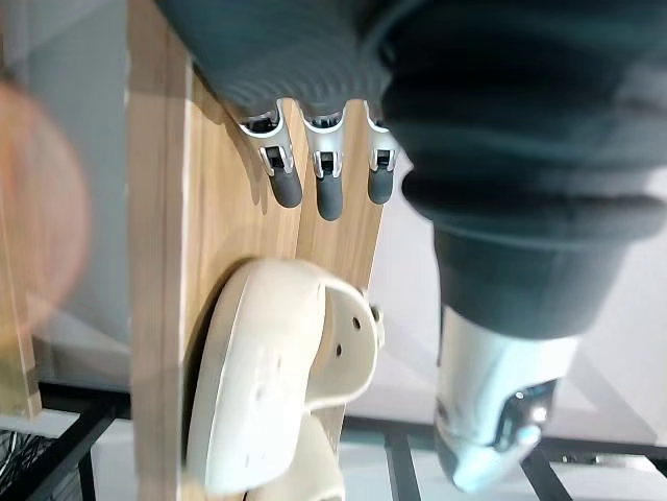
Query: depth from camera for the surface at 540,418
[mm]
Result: 62 mm
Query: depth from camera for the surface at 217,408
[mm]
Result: 87 mm
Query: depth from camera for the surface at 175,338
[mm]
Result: 84 mm
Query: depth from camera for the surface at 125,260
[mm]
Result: 334 mm
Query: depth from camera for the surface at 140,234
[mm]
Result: 77 mm
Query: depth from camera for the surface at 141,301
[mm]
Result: 81 mm
